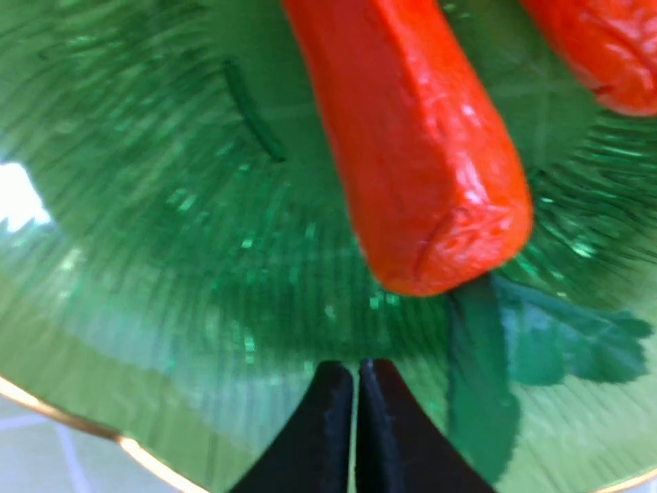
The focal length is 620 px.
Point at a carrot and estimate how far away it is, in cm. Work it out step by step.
Location: (428, 165)
Opposite edges: (333, 155), (493, 105)
Span in pixels = sqrt((493 - 333)**2 + (155 - 105)**2) = 168 px
Physical span ~ 3.5 cm
Distance from the camera = focal length * physical span / span in pixels = 620 * 3.5 / 168 = 12.9 cm
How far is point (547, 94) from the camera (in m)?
0.16
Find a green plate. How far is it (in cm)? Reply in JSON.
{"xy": [133, 262], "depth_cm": 15.3}
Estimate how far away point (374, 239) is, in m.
0.13
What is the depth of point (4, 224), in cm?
13.2
